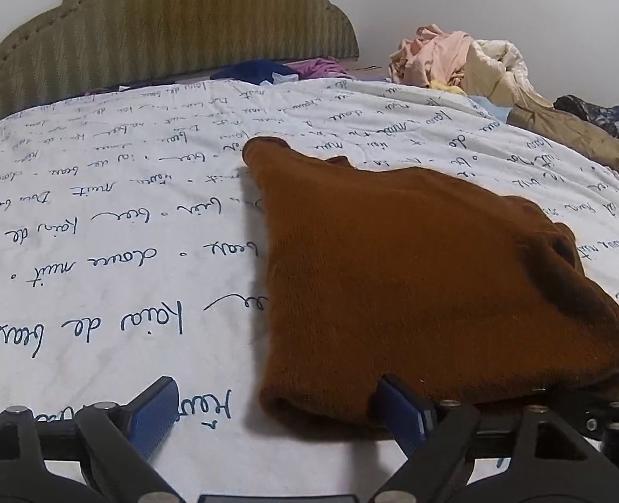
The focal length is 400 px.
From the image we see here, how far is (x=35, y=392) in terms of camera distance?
151mm

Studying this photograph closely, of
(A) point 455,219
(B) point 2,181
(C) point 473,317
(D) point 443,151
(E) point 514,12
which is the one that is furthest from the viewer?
(E) point 514,12

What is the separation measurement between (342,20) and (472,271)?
7.668ft

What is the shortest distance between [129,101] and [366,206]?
22.53 inches

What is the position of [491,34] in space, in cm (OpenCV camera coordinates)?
(102.8, -122.2, 185.4)

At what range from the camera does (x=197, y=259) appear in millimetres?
258

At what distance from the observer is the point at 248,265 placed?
256mm

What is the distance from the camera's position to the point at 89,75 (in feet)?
3.61

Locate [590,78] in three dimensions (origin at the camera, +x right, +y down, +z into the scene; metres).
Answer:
(1.508, -0.954, 1.622)

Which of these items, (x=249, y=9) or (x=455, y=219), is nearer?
(x=455, y=219)

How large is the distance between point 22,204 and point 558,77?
2.35 meters

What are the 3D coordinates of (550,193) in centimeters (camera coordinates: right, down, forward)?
(27.4, -7.1, 39.6)

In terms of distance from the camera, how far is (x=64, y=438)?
77mm

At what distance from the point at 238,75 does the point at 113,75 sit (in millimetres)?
439

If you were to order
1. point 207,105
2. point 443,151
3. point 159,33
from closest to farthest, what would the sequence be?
point 443,151 → point 207,105 → point 159,33

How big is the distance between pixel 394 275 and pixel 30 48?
128.9 cm

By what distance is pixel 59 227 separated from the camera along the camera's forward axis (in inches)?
11.21

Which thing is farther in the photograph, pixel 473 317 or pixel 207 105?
pixel 207 105

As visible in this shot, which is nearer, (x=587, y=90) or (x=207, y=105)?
(x=207, y=105)

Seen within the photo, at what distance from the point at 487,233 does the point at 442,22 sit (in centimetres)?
228.7

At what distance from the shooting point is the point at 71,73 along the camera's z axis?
104.5 cm

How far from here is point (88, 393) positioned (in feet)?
0.51

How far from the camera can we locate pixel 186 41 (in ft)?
4.47
